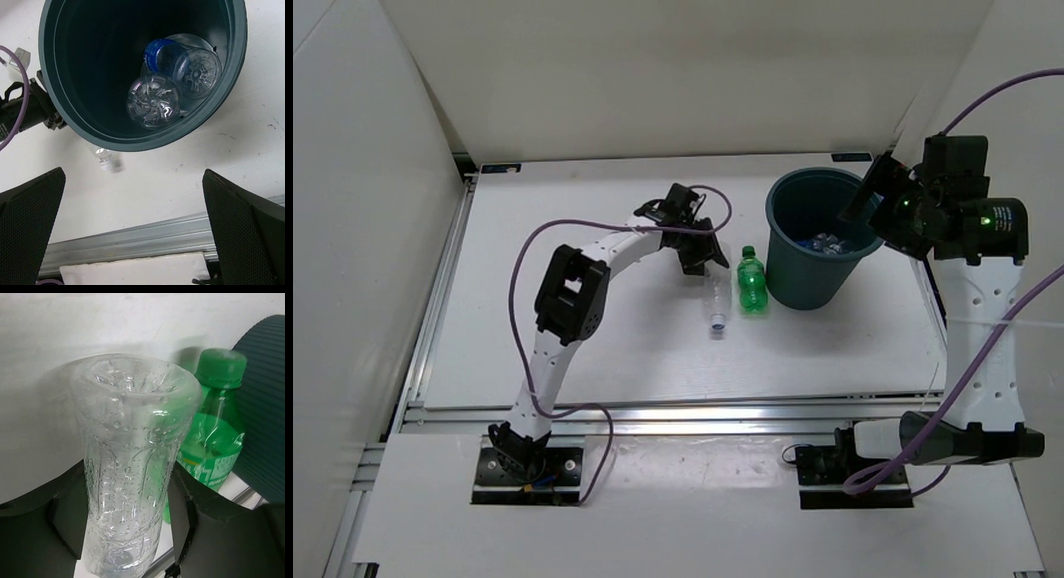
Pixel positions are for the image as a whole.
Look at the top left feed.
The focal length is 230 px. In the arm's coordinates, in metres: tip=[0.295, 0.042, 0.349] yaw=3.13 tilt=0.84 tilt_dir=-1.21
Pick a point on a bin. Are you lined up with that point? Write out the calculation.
Bin: at (130, 139)
Spot straight below the gripper: (203, 135)
Gap right in the image ≈ -0.048 m
Gap up in the image ≈ 0.010 m
Image right, in the arm's axes = (cos(yaw), sin(yaw)) = (cos(3.13), sin(3.13)) = (-1.000, 0.012)
Image up, in the arm's axes = (-sin(yaw), cos(yaw)) = (-0.012, -1.000)
Move = gap right · image right + gap up · image up = -0.048 · (-1.000, 0.012) + 0.010 · (-0.012, -1.000) = (0.048, -0.011) m
Target = tip + move = (0.295, 0.042) + (0.048, -0.011) = (0.343, 0.031) m
Distance to move = √(0.048² + (-0.011)²) = 0.049 m
Lined up (within 0.02 m)? 0.049 ≥ 0.02, so no
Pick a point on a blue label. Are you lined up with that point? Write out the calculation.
Blue label: at (155, 54)
Spot straight below the gripper: (203, 135)
Gap right in the image ≈ -0.063 m
Gap up in the image ≈ 0.133 m
Image right, in the arm's axes = (cos(yaw), sin(yaw)) = (cos(3.13), sin(3.13)) = (-1.000, 0.012)
Image up, in the arm's axes = (-sin(yaw), cos(yaw)) = (-0.012, -1.000)
Move = gap right · image right + gap up · image up = -0.063 · (-1.000, 0.012) + 0.133 · (-0.012, -1.000) = (0.061, -0.134) m
Target = tip + move = (0.295, 0.042) + (0.061, -0.134) = (0.356, -0.092) m
Distance to move = √(0.061² + (-0.134)²) = 0.147 m
Lined up (within 0.02 m)? 0.147 ≥ 0.02, so no
